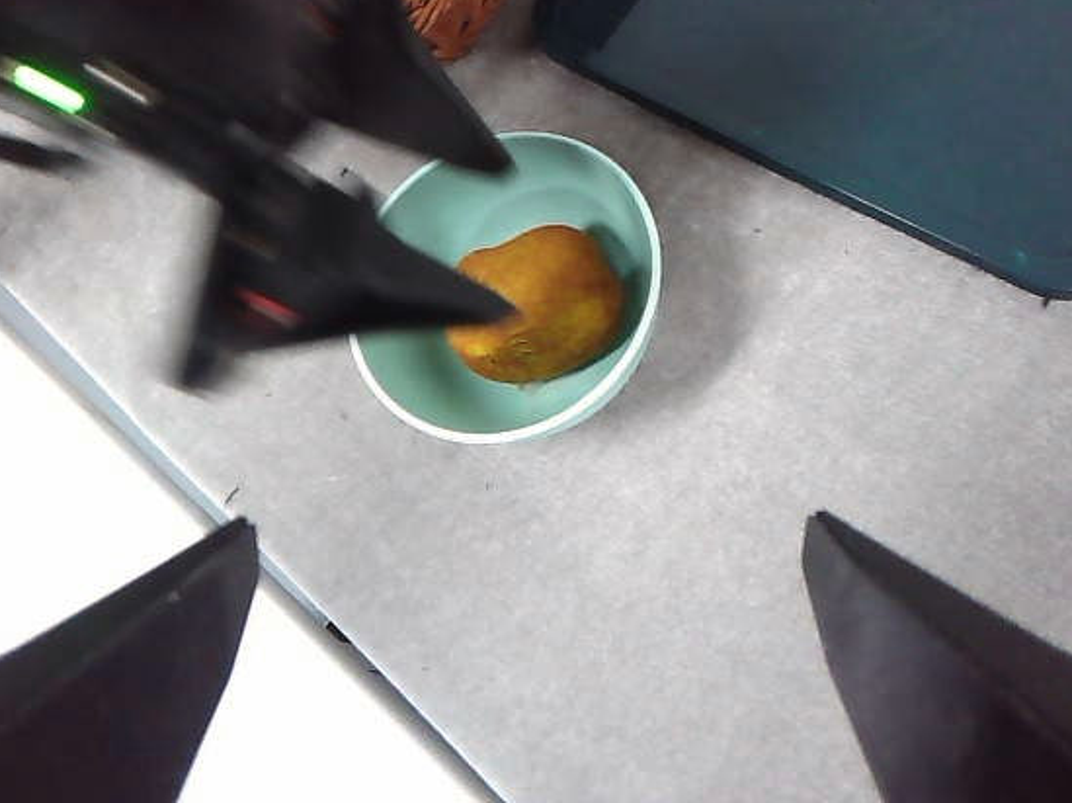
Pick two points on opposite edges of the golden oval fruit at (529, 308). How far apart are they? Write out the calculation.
Actual span: about 6.9 cm
Edges: (447, 341), (616, 274)
Apparent span = sqrt((616 - 447)^2 + (341 - 274)^2) = 182 px
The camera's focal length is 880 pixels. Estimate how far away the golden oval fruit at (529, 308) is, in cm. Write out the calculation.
Depth = focal length * actual span / apparent span = 880 * 6.9 / 182 = 33.4 cm
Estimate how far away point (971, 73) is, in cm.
34.1
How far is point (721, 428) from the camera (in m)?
0.33
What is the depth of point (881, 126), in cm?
34.5
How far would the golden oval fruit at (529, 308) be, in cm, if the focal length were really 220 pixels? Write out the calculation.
Depth = focal length * actual span / apparent span = 220 * 6.9 / 182 = 8.3 cm
